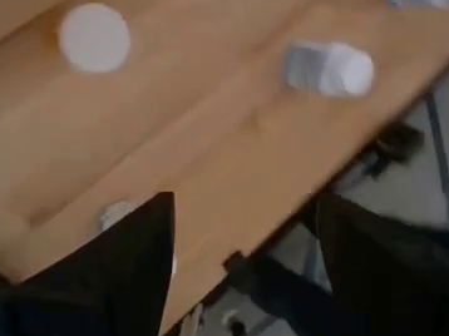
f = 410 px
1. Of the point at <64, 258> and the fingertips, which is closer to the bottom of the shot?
the point at <64, 258>
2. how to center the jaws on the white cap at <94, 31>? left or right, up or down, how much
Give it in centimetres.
8.7 cm left, 3.3 cm up
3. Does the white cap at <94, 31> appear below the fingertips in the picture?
no
